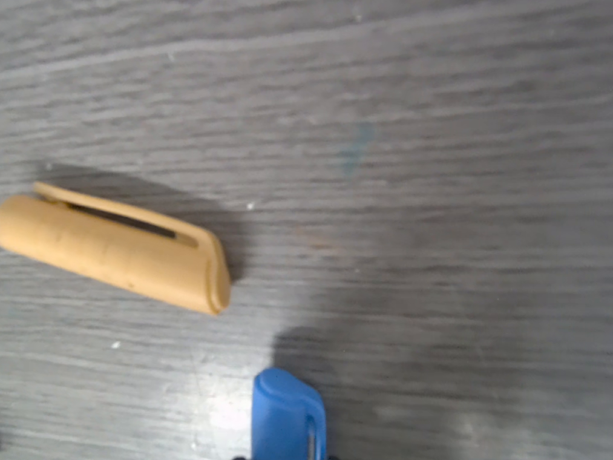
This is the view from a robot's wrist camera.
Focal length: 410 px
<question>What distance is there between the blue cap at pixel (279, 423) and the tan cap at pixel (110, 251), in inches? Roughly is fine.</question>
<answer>about 2 inches</answer>
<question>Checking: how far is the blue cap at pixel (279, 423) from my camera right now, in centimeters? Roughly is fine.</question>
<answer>about 9 centimeters</answer>
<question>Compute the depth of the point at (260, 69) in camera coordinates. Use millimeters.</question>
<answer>about 82 millimeters</answer>
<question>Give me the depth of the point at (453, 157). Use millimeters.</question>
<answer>about 78 millimeters</answer>
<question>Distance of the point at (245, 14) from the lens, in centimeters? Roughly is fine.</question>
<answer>about 8 centimeters</answer>
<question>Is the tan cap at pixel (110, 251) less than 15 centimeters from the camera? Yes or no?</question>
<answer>yes</answer>
